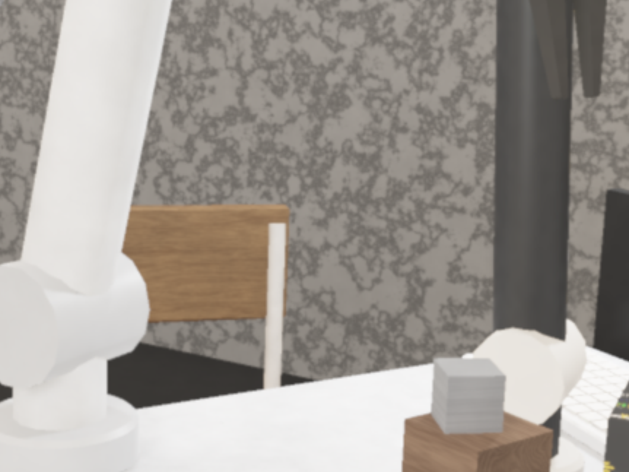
more distant of the cube at 467,395 / the spot at pixel 278,244 = spot at pixel 278,244
the cube at 467,395 / the spot at pixel 69,278 distance (inches) = 14
the spot at pixel 512,292 distance from lens (inches) = 31
direct distance the spot at pixel 512,292–the spot at pixel 64,335 (inches) = 12
viewer distance to the spot at pixel 69,278 (inches) = 32
